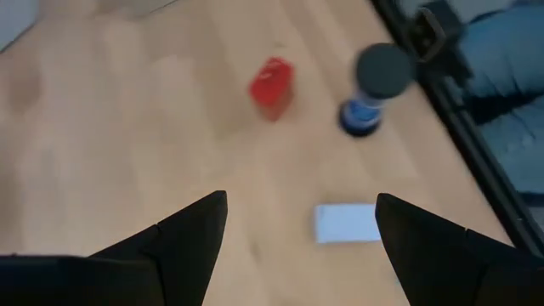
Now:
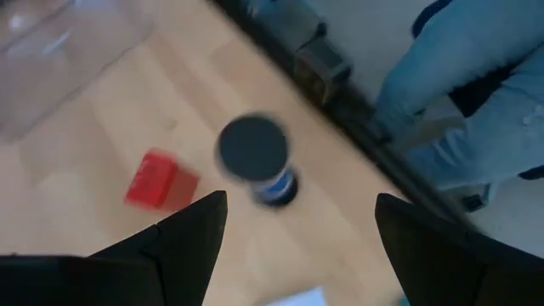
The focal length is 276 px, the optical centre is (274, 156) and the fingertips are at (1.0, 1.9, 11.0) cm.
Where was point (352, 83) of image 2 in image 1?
[459, 48]
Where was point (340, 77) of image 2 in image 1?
[451, 40]
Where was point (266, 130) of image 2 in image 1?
[398, 60]
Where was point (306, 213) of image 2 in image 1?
[379, 149]
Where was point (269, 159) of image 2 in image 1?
[395, 83]
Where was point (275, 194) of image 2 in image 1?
[359, 124]
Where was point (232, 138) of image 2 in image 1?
[370, 59]
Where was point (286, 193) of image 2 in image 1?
[366, 128]
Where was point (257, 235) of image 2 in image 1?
[333, 153]
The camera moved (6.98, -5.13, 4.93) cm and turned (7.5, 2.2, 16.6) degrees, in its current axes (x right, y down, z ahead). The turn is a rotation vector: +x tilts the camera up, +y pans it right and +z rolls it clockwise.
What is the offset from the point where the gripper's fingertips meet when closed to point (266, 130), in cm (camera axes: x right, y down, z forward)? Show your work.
In image 1: (398, 60)
Lens distortion: small
Without the rotation = (398, 60) rotated by (-7.5, -2.2, -16.6) degrees = (355, 72)
Disparity in x = 355 − 266 = 89 px
Pixels from centre = 355 − 274 = 81 px
Depth = (focal length × move right − pixels from centre × move ahead) ÷ disparity = (276 × 6.98 − 81 × 4.93) ÷ 89 = (1926.48 − 399.33) ÷ 89 = 1527.15 ÷ 89 = 17.2 cm
Right of the camera = (x − centre x) × depth ÷ focal length = (266 − 274) × 17.2 ÷ 276 = -0.5 cm
Down from the camera = (y − centre y) × depth ÷ focal length = (130 − 156) × 17.2 ÷ 276 = -1.6 cm
From the fingertips = (right, down, depth) − fingertips = (-0.5, -1.6, 17.2) − (1.0, 1.9, 11.0) = (-1.5, -3.5, 6.2) cm
Would the fingertips close on that exact spot? no
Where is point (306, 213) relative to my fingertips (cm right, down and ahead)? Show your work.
In image 1: (379, 149)
Lens distortion: small
Without the rotation = (379, 149) rotated by (-7.5, -2.2, -16.6) degrees = (366, 157)
Disparity in x = 366 − 306 = 60 px
Pixels from centre = 366 − 274 = 92 px
Depth = (focal length × move right − pixels from centre × move ahead) ÷ disparity = (276 × 6.98 − 92 × 4.93) ÷ 60 = (1926.48 − 453.56) ÷ 60 = 1472.92 ÷ 60 = 24.5 cm
Right of the camera = (x − centre x) × depth ÷ focal length = (306 − 274) × 24.5 ÷ 276 = 2.8 cm
Down from the camera = (y − centre y) × depth ÷ focal length = (213 − 156) × 24.5 ÷ 276 = 5.1 cm
From the fingertips = (right, down, depth) − fingertips = (2.8, 5.1, 24.5) − (1.0, 1.9, 11.0) = (1.8, 3.2, 13.5) cm
Would the fingertips close on that exact spot? no
